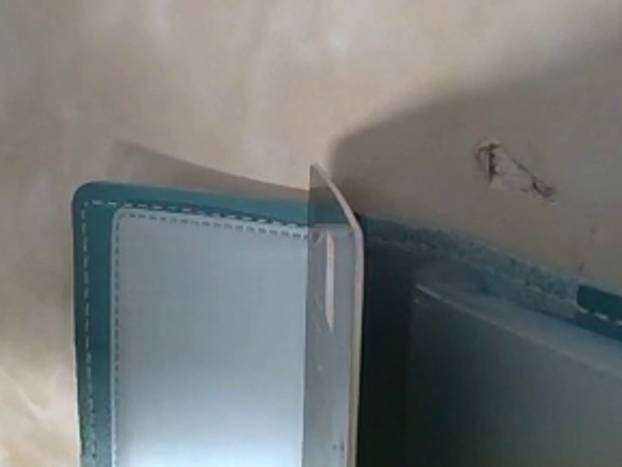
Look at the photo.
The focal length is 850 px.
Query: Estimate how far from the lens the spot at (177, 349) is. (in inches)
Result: 5.8 inches
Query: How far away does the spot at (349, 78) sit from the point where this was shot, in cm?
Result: 12.4 centimetres
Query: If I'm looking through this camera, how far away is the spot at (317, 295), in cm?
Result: 11.5 centimetres
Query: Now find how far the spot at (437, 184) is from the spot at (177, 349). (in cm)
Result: 5.8 centimetres
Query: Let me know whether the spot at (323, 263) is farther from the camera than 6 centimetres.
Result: Yes
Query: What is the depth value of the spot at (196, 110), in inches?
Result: 5.7 inches
